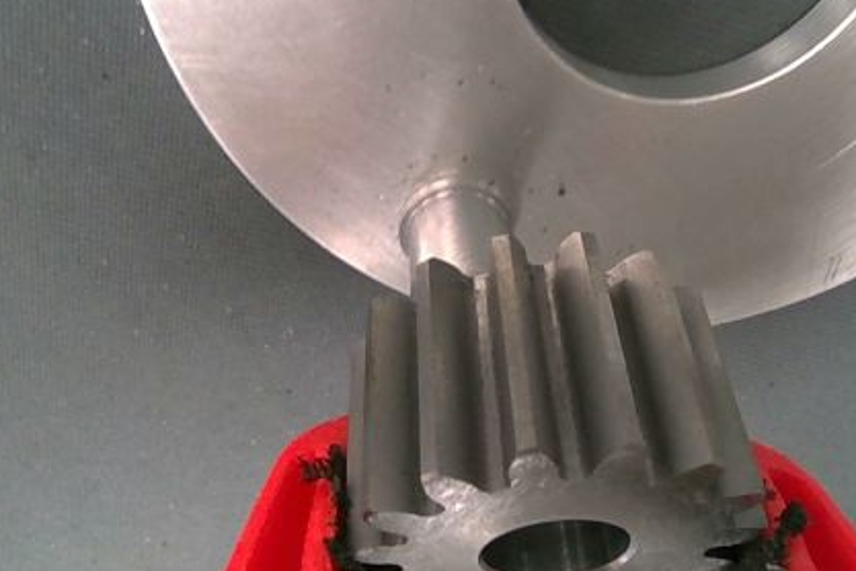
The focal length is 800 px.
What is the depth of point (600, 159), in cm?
11.2
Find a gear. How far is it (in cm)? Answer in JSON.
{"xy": [553, 459], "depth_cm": 6.7}
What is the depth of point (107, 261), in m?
0.122
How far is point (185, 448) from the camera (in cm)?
14.8
